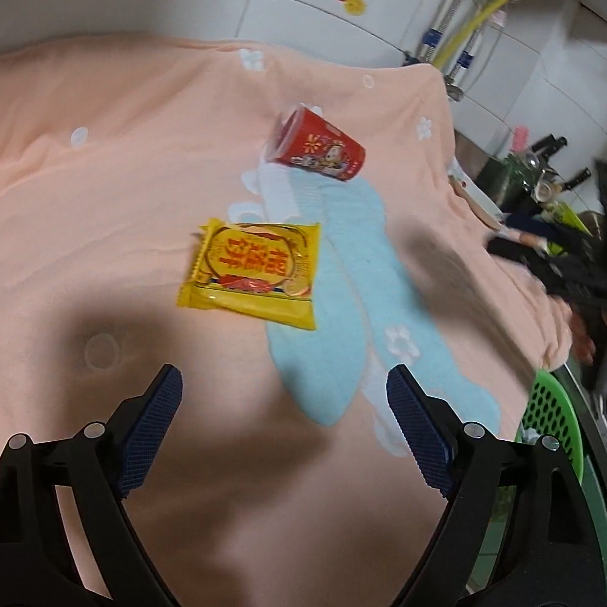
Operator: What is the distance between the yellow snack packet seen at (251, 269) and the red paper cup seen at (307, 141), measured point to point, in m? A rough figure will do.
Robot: 0.22 m
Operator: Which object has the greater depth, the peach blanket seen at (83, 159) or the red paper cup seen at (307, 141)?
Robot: the red paper cup
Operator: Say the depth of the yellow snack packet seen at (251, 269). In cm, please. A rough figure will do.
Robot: 19 cm
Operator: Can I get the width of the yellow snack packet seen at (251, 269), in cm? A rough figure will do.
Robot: 6 cm
